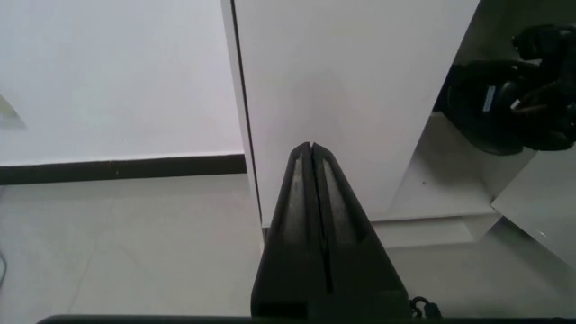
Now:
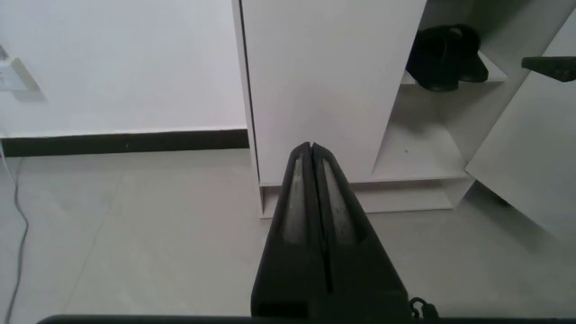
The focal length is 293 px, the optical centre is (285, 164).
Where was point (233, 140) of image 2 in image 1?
[232, 166]
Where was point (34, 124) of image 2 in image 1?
[14, 151]
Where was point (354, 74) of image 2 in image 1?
[372, 112]
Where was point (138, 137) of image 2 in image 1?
[128, 163]
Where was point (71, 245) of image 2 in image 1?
[53, 289]
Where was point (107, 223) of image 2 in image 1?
[93, 263]
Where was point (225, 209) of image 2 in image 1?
[223, 245]
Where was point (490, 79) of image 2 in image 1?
hidden
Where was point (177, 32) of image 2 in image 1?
[167, 54]
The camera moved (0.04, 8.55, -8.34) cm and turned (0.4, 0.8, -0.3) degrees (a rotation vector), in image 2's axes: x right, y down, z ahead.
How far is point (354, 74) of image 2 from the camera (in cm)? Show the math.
Same point in image 1: (372, 112)
Lens distortion: small
Corrected for the turn = (372, 112) rotated by (-0.4, -0.8, 0.3) degrees = (368, 115)
Parallax in y = 115 - 74 = 41 px
Pixels from centre = 115 - 164 = -49 px
Depth = (focal length * move down - pixels from centre * move ahead) / parallax = (293 * 8.55 - (-49) * (-8.34)) / 41 = (2505.15 - 408.66) / 41 = 2096.49 / 41 = 51.1 cm
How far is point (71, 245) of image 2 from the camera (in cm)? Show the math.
Same point in image 1: (53, 289)
Lens distortion: small
Corrected for the turn = (53, 289) rotated by (-0.4, -0.8, 0.3) degrees = (45, 292)
Parallax in y = 292 - 245 = 47 px
Pixels from centre = 292 - 164 = 128 px
Depth = (focal length * move down - pixels from centre * move ahead) / parallax = (293 * 8.55 - 128 * (-8.34)) / 47 = (2505.15 - (-1067.52)) / 47 = 3572.67 / 47 = 76.0 cm
